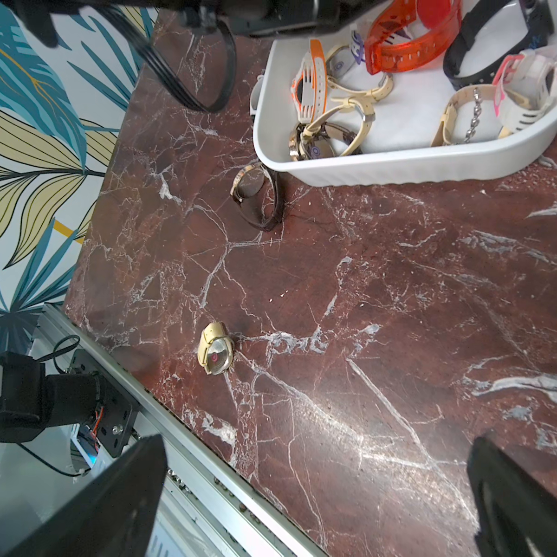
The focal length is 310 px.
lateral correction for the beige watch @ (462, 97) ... right
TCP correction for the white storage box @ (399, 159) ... 5.7 cm right, then 5.8 cm up
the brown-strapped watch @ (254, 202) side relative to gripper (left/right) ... left
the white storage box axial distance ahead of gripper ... 15.3 cm
